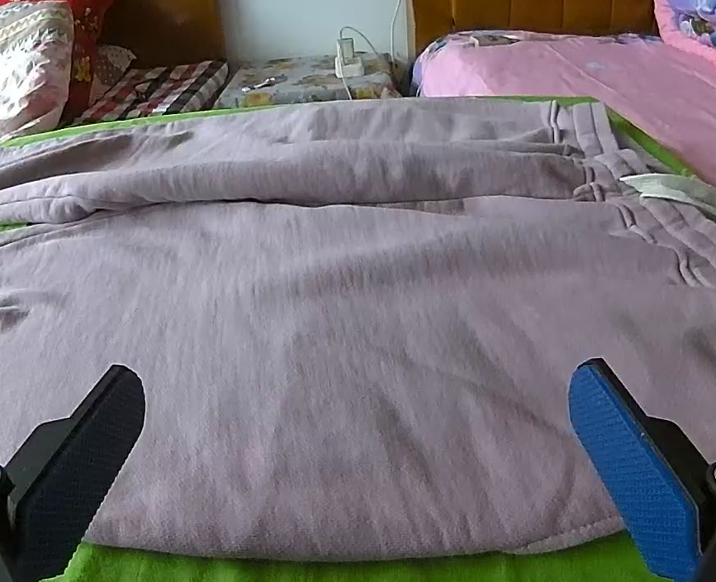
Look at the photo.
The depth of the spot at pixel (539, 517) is 16 cm.
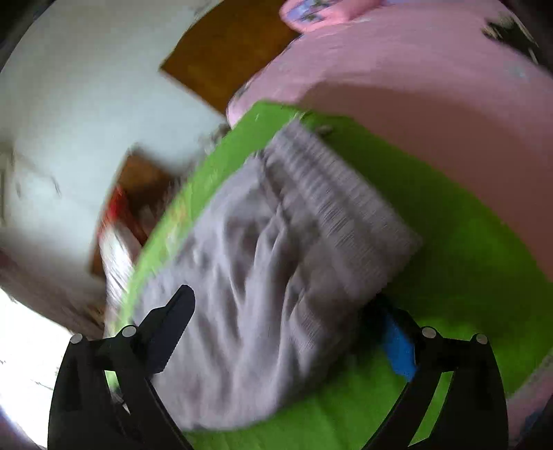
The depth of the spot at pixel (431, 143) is 20 cm.
